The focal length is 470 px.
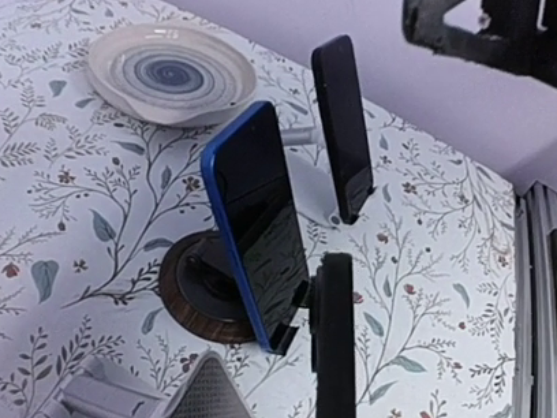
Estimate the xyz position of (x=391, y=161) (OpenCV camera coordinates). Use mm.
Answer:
(126, -54, 512)

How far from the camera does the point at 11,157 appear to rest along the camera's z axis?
1.131ft

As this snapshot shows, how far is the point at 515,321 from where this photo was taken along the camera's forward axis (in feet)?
1.305

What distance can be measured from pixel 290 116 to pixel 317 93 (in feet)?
0.607

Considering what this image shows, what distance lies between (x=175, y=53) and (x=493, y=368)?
1.519 ft

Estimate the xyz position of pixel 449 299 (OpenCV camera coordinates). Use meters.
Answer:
(0.151, 0.081, 0.387)

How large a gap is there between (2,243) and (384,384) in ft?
0.946

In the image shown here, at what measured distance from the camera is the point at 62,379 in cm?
24.4

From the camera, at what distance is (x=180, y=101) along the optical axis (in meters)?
0.450

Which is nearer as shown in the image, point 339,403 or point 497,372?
point 339,403

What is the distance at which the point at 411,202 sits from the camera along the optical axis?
0.471 m

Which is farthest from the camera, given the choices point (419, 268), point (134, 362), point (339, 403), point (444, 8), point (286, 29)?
point (286, 29)

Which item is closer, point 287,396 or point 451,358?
point 287,396

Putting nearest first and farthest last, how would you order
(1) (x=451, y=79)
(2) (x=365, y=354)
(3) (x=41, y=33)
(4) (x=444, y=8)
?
(4) (x=444, y=8), (2) (x=365, y=354), (3) (x=41, y=33), (1) (x=451, y=79)

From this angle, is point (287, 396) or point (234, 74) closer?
point (287, 396)

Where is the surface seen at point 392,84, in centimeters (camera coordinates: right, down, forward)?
(15.7, -17.6, 62.4)

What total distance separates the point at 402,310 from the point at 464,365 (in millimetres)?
70

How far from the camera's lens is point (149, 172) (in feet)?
1.261

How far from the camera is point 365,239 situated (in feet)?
1.345

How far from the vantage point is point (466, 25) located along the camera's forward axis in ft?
1.774

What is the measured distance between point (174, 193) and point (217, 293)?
0.108 metres

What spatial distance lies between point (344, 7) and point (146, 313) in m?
0.485

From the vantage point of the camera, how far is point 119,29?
0.492m
